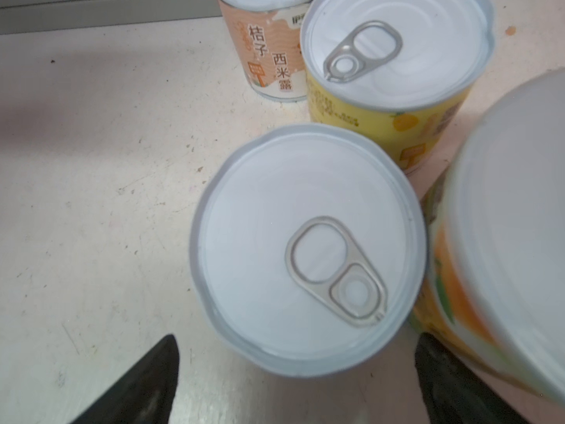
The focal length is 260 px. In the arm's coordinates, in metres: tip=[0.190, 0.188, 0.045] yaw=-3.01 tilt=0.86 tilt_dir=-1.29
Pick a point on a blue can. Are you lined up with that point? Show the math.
Blue can: at (306, 249)
Where the gripper would land if lowered vertically: (289, 348)
Offset right in the image: about 0.009 m
Offset up in the image: about 0.028 m
Image right, in the arm's axes = (cos(yaw), sin(yaw)) = (cos(-3.01), sin(-3.01)) = (-0.991, -0.131)
Image up, in the arm's axes = (-sin(yaw), cos(yaw)) = (0.131, -0.991)
Move = offset right * image right + offset up * image up = 0.009 * (-0.991, -0.131) + 0.028 * (0.131, -0.991) = (-0.005, -0.029) m
Goal = tip + move = (0.190, 0.188) + (-0.005, -0.029) = (0.185, 0.159) m
Distance to move = sqrt((-0.005)^2 + (-0.029)^2) = 0.029 m
Lined up (within 0.02 m)? 0.029 >= 0.02, so no
